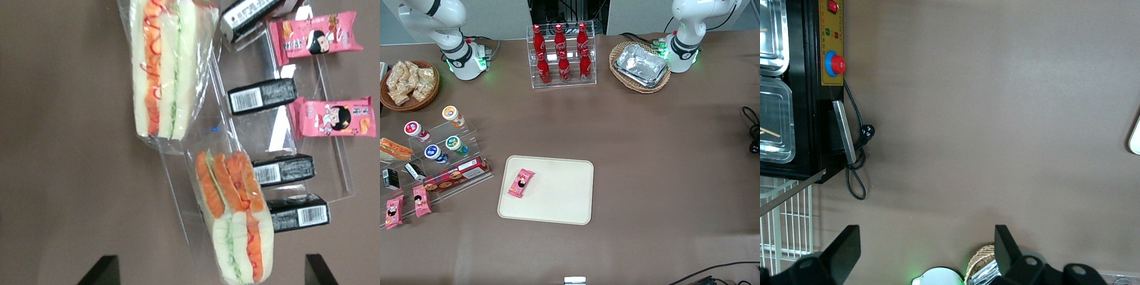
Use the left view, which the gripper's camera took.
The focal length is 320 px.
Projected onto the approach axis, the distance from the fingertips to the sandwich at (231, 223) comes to 7.8 centimetres.
